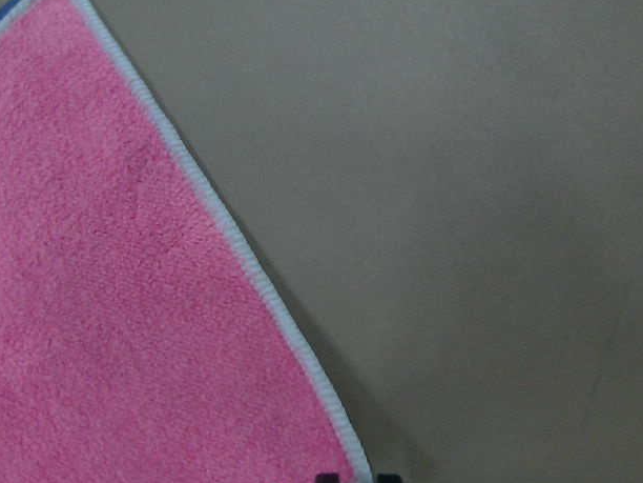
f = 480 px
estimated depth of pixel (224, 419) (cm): 16.9
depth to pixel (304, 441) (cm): 16.2
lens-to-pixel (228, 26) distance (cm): 17.9
